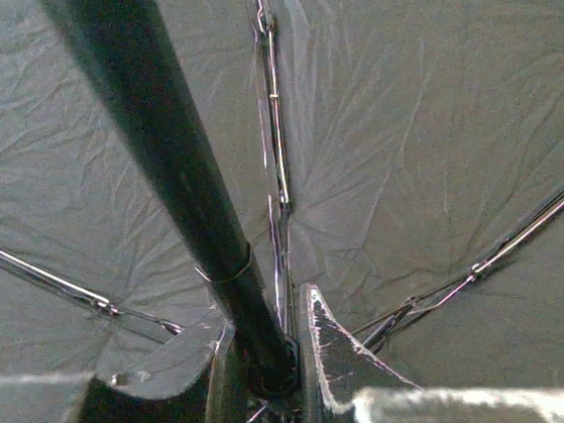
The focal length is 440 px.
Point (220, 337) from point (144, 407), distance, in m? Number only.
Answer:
0.053
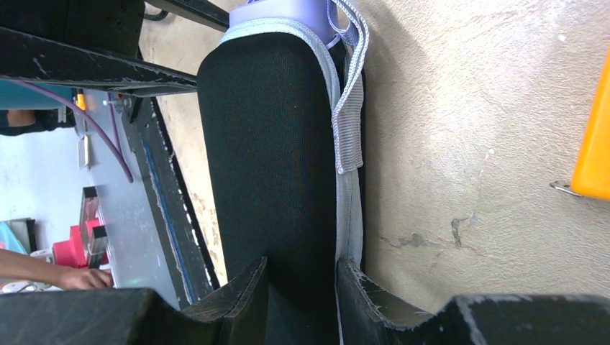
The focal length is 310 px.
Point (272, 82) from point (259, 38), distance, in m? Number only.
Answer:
0.020
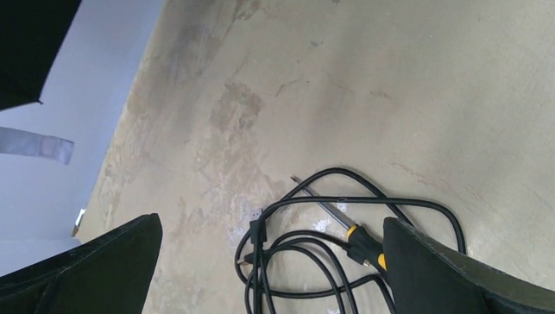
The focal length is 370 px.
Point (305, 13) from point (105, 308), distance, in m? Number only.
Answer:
0.431
